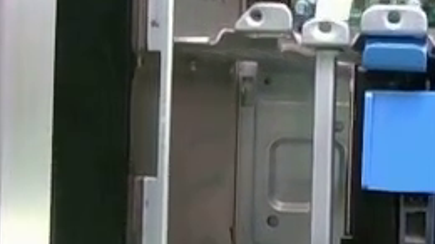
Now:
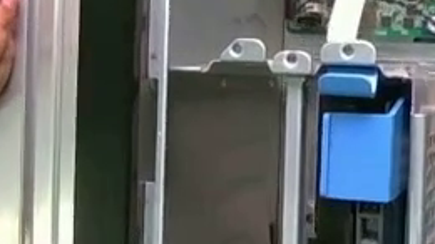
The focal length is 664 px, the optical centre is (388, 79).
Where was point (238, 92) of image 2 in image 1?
[204, 78]
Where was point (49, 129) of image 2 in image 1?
out of view
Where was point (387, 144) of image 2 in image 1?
out of view
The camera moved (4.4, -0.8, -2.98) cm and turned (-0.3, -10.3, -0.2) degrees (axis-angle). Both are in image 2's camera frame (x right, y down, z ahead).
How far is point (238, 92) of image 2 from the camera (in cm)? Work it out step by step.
In image 1: (204, 78)
Lens distortion: small
Without the rotation = (204, 78) rotated by (0.3, 10.3, 0.2) degrees = (328, 74)
Disparity in x = 328 - 238 = 90 px
Pixels from centre = 328 - 388 = -60 px
Depth = (focal length · move right - pixels from centre · move ahead) / disparity = (664 · 4.4 - (-60) · (-2.98)) / 90 = (2921.6 - 178.8) / 90 = 2742.8 / 90 = 30.5 cm
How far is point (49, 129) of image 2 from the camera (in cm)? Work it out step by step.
In image 1: out of view, so can't triangulate
Depth ≈ 40.9 cm
